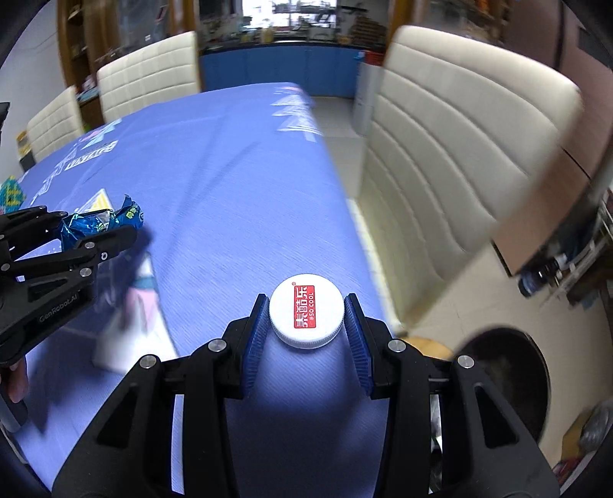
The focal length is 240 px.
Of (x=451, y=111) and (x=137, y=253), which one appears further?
(x=451, y=111)

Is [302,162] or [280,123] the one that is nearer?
[302,162]

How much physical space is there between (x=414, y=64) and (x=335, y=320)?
0.431 m

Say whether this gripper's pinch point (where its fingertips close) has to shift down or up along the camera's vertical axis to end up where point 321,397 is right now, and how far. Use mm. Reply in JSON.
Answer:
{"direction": "down", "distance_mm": 48}

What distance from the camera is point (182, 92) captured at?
0.557 metres

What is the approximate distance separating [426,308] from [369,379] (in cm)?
37.2

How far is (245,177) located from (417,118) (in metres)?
0.303

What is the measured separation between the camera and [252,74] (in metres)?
2.259

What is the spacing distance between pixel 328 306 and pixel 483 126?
26.7 centimetres

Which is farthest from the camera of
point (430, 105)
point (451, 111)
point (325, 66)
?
point (325, 66)

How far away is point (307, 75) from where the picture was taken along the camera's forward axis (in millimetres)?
2346

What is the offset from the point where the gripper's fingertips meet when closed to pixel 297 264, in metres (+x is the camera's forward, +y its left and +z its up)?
(0.037, 0.007, 0.024)

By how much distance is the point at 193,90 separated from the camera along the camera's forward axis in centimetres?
56.5

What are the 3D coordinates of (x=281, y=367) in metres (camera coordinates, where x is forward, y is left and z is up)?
(0.122, 0.013, -0.070)

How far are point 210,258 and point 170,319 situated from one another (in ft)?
0.180

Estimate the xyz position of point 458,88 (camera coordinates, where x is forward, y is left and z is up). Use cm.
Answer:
(21.8, -20.8, 21.5)

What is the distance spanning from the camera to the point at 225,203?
203mm

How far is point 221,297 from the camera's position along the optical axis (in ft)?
0.484

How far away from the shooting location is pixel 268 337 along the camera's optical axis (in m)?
0.133

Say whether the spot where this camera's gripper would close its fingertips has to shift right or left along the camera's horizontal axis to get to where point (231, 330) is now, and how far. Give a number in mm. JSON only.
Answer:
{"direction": "left", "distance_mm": 32}

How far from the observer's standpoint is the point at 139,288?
0.483 ft

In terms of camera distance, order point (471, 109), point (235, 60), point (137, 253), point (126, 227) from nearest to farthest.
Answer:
point (126, 227) < point (137, 253) < point (471, 109) < point (235, 60)

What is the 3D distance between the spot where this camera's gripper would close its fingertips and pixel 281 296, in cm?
2.0

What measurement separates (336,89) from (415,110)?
9.324ft

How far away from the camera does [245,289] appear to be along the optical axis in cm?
15.3

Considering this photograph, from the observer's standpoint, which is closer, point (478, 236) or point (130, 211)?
point (130, 211)

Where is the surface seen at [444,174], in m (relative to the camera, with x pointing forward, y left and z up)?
(0.276, -0.192, 0.099)
